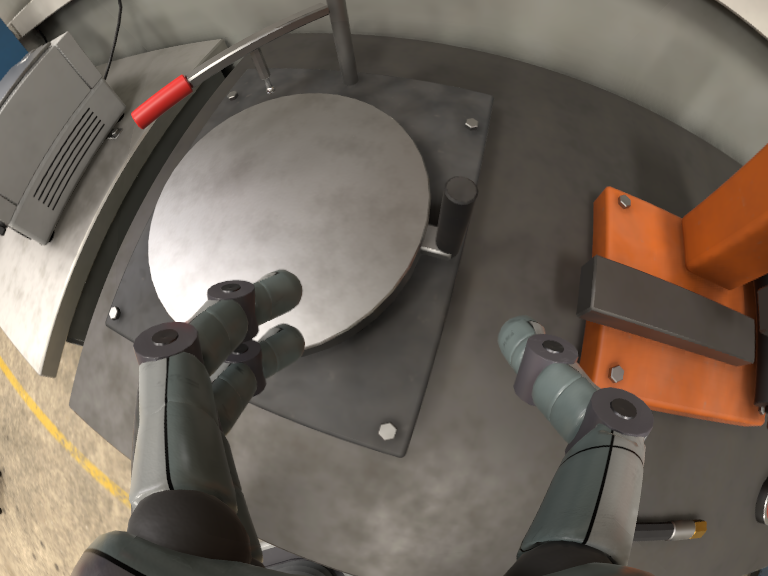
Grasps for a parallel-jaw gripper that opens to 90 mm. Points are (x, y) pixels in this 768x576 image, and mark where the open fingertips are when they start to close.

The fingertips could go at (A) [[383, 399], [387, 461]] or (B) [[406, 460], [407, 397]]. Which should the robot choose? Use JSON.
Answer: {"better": "A", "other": "misses"}

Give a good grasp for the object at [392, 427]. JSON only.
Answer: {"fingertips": [[384, 401], [391, 459]]}

